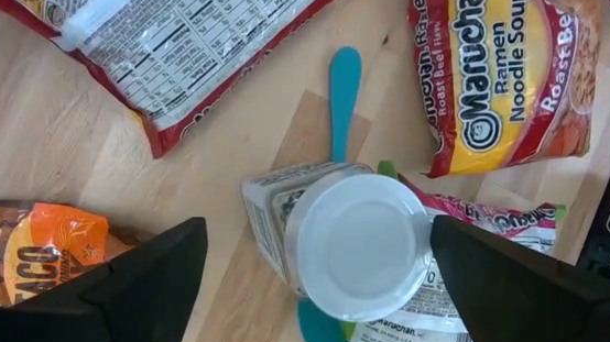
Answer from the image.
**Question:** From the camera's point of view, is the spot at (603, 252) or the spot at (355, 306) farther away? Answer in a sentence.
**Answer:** I think the spot at (603, 252).

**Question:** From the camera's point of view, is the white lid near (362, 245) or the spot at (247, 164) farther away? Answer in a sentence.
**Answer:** I think the spot at (247, 164).

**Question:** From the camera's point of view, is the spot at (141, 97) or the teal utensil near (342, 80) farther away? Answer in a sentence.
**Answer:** I think the teal utensil near (342, 80).

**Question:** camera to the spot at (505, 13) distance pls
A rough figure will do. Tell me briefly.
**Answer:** Close to 8 inches.

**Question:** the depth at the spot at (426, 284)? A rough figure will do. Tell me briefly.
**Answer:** Maybe 7 inches.

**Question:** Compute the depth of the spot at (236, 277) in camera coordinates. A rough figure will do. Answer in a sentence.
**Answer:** The depth is 8 inches.

